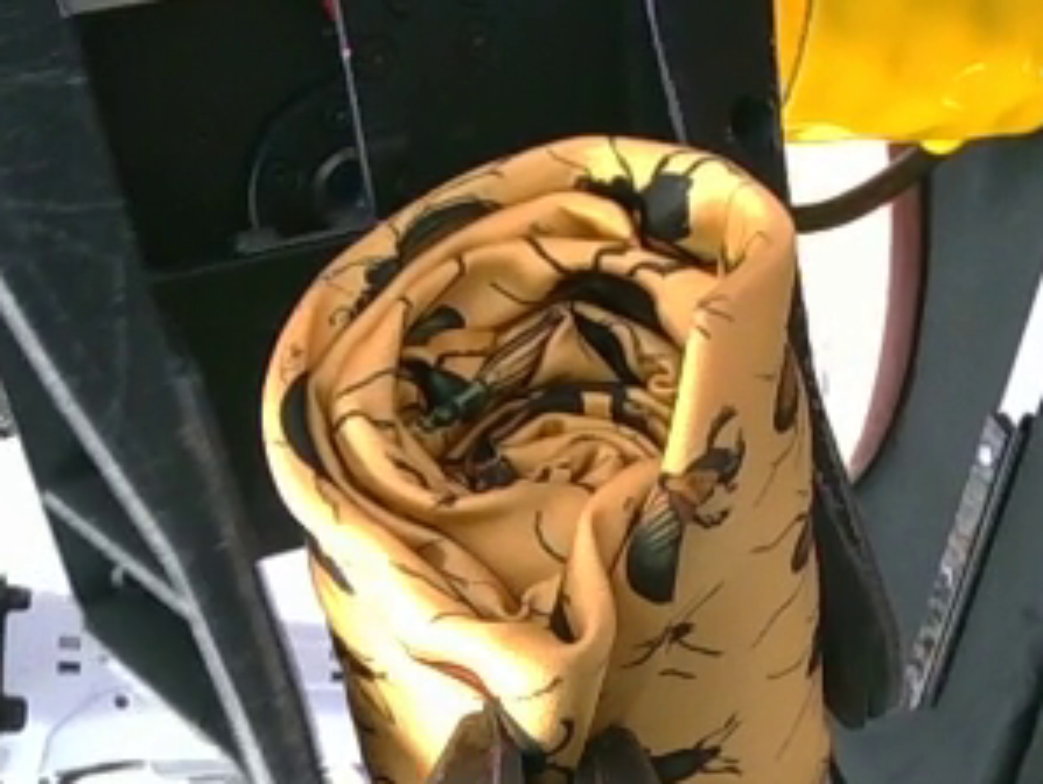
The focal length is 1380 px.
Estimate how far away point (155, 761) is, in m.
0.54
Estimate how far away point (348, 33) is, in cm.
18.3
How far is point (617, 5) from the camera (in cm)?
19.0
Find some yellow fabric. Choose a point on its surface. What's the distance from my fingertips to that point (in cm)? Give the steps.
Where the fingertips would meet: pixel (564, 745), depth ≈ 14.9 cm
Yellow fabric: pixel (540, 414), depth ≈ 15.8 cm
Forward = object depth - fingertip depth = 15.8 - 14.9 = 0.9 cm
Right of the fingertips ≈ -0.3 cm
Down from the fingertips ≈ -3.7 cm
Total distance = √(forward² + right² + down²) = √(0.9² + (-0.3)² + (-3.7)²) = 3.8 cm
